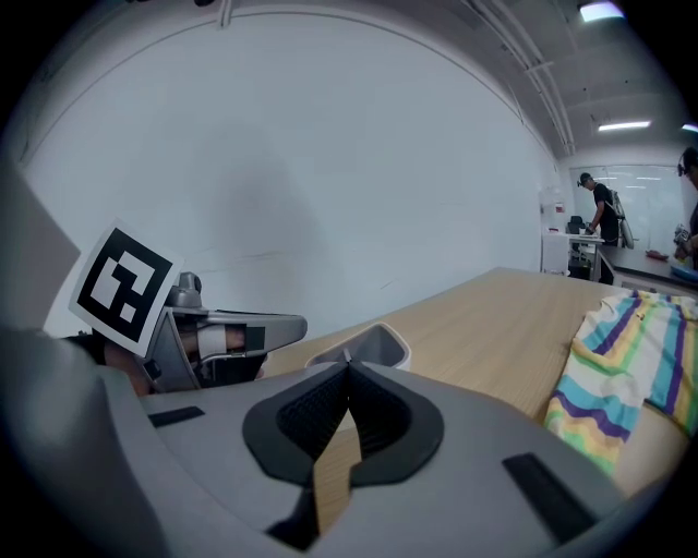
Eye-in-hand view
What's the distance between the point at (351, 210) and the point at (455, 361)?
Options: 73 centimetres | 131 centimetres | 41 centimetres | 234 centimetres
41 centimetres
How much extra depth does the point at (455, 361) have over the point at (293, 324)?
Options: 14 centimetres | 8 centimetres
8 centimetres
So how far away from us is the point at (351, 210) in this picture?
Options: 13 centimetres | 76 centimetres | 42 centimetres | 24 centimetres
42 centimetres
Along the viewing direction, how far away is the point at (498, 225)?
Options: 69 centimetres | 16 centimetres | 42 centimetres | 25 centimetres
69 centimetres
Guess how far the point at (422, 302) is from the lens.
Options: 48 centimetres | 94 centimetres
48 centimetres
the point at (208, 339) further from lens than the point at (474, 145)
Options: No | Yes
No
